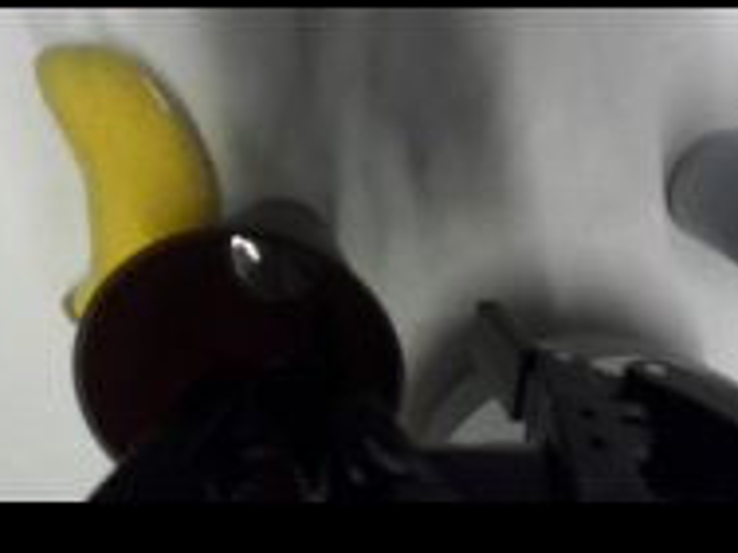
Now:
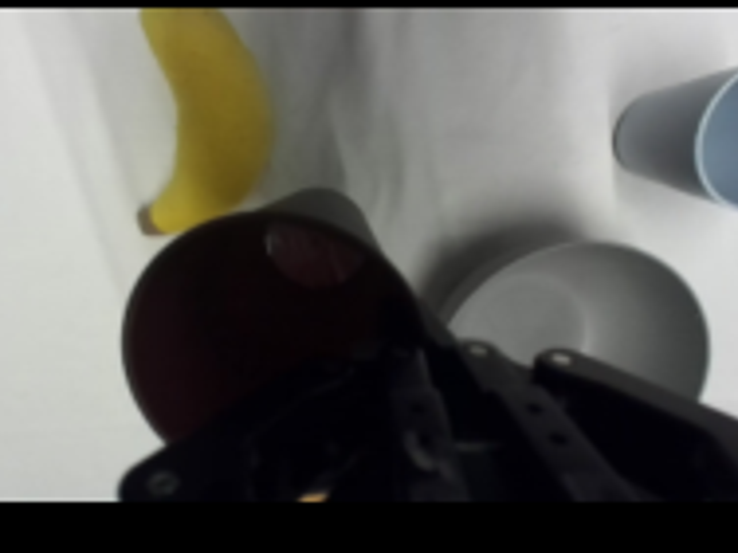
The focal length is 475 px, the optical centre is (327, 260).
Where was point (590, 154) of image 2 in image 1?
[635, 213]
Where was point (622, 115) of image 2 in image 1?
[679, 161]
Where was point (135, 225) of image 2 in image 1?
[62, 314]
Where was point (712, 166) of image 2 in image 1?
out of view
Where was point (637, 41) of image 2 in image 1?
[704, 61]
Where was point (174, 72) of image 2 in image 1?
[76, 141]
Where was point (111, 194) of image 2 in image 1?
[33, 275]
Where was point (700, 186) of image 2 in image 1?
out of view
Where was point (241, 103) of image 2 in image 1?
[161, 179]
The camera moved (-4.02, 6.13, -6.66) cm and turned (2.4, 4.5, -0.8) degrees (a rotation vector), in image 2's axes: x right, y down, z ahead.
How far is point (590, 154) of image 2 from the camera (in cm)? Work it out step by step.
In image 1: (635, 213)
Lens distortion: small
Without the rotation = (635, 213) rotated by (-2.4, -4.5, 0.8) degrees = (584, 239)
Disparity in y = 239 - 154 = 85 px
Pixels from centre = 239 - 260 = -21 px
Depth = (focal length · move down - pixels from centre · move ahead) / disparity = (475 · 6.13 - (-21) · (-6.66)) / 85 = (2911.75 - 139.86) / 85 = 2771.89 / 85 = 32.6 cm
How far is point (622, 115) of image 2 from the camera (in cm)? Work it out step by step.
In image 1: (679, 161)
Lens distortion: small
Without the rotation = (679, 161) rotated by (-2.4, -4.5, 0.8) degrees = (623, 191)
Disparity in y = 191 - 115 = 76 px
Pixels from centre = 191 - 260 = -69 px
Depth = (focal length · move down - pixels from centre · move ahead) / disparity = (475 · 6.13 - (-69) · (-6.66)) / 76 = (2911.75 - 459.54) / 76 = 2452.21 / 76 = 32.3 cm
